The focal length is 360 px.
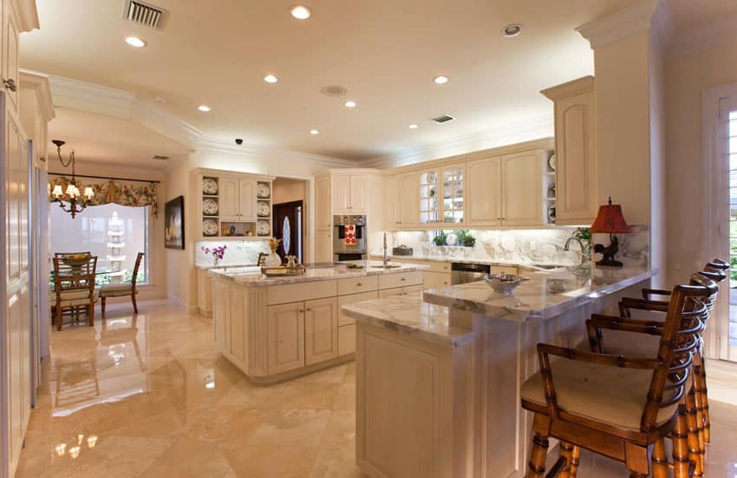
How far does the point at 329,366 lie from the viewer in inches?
136

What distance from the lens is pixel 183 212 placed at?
619 centimetres

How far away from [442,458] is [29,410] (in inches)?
105

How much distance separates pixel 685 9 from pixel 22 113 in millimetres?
4876

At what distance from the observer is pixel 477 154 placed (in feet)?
17.6

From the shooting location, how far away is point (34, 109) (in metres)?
2.76

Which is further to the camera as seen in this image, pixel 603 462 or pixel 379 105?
pixel 379 105

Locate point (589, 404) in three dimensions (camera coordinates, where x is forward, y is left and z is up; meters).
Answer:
(1.34, -0.81, -0.61)

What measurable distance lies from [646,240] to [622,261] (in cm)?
21

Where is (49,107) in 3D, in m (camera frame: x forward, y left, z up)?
(3.22, 2.81, 1.16)

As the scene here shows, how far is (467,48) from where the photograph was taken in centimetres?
306

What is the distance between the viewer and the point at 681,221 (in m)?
3.00

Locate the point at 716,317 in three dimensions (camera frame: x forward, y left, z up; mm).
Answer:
(2938, -2803, -628)

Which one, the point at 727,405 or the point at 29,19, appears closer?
the point at 29,19

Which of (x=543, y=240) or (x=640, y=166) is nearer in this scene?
(x=640, y=166)

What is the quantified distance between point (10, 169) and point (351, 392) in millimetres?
2512

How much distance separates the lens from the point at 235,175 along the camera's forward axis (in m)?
6.12

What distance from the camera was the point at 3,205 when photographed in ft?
5.08

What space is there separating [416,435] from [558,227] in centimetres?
412

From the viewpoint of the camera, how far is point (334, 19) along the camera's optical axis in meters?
2.66

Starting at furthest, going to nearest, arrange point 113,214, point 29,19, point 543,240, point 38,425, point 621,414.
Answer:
point 113,214, point 543,240, point 38,425, point 29,19, point 621,414

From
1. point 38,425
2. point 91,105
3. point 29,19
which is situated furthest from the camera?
point 91,105

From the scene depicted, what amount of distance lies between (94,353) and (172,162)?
3799 millimetres
